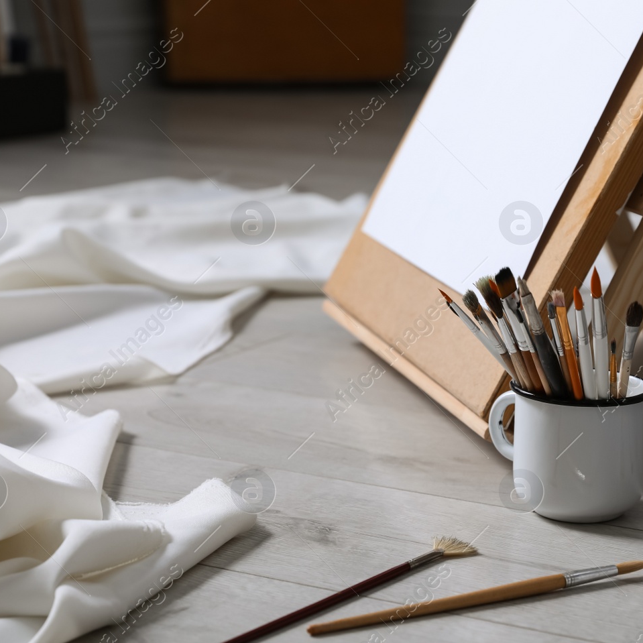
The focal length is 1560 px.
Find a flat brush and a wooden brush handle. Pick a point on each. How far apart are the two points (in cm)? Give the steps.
Flat brush: at (307, 611), depth ≈ 90.1 cm
Wooden brush handle: at (448, 604), depth ≈ 90.7 cm
Gap across the image ≈ 8.1 cm
Depth gap = 90.7 − 90.1 = 0.6 cm
Distance = √(gap across the image² + depth gap²) = √(8.1² + 0.6²) = 8.1 cm
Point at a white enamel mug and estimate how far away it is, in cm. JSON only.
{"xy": [576, 450], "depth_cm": 97.8}
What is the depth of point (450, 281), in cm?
117.2
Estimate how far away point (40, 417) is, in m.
1.165
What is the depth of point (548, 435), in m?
0.983
